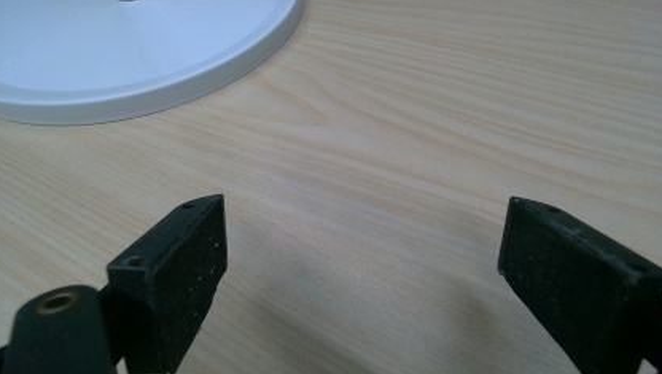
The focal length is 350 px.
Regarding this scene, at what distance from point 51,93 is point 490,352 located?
0.207 meters

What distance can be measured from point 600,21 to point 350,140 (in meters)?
0.183

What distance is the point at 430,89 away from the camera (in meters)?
0.175

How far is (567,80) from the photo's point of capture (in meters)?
0.178

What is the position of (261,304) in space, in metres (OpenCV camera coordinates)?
(-0.023, 0.039, 0.113)

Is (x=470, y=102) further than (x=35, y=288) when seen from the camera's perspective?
Yes

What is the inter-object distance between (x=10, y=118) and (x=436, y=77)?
0.209 meters

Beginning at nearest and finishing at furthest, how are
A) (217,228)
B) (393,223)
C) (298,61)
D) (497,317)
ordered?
(217,228) → (497,317) → (393,223) → (298,61)

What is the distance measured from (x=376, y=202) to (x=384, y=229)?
0.012 m

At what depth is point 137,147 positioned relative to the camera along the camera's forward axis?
153 mm

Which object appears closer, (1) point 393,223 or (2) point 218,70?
(1) point 393,223

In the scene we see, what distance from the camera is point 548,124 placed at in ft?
0.524

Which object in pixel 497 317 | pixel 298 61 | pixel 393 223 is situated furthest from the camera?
pixel 298 61

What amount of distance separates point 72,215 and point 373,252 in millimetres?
117

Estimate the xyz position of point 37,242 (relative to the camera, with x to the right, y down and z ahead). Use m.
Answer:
(-0.109, 0.021, 0.127)

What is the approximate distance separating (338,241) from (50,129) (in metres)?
0.146

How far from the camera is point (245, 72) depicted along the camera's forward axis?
0.181 m

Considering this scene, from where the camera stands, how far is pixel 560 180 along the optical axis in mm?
141

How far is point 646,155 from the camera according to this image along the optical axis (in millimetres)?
148

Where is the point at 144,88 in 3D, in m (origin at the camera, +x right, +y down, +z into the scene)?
(-0.086, -0.046, 0.158)

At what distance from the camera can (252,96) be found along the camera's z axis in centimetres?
17.3

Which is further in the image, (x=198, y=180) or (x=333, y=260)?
(x=198, y=180)

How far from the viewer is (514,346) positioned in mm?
105
